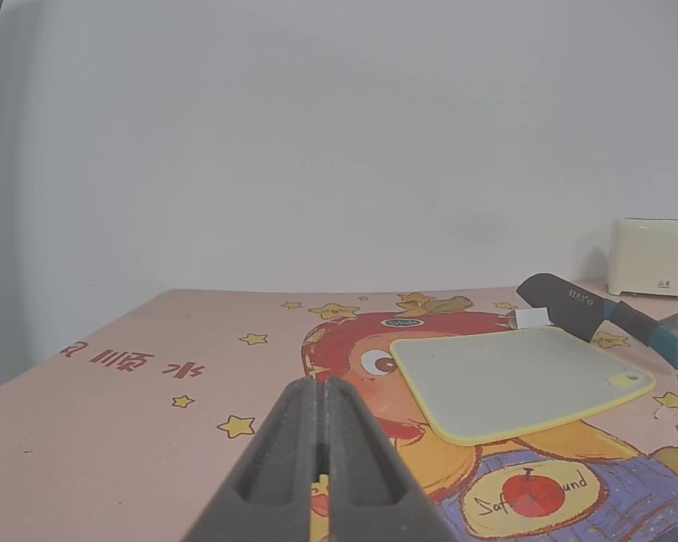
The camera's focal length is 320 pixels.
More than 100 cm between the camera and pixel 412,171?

no

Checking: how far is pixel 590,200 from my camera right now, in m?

0.68 m

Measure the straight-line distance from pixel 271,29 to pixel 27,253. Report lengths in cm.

80 cm

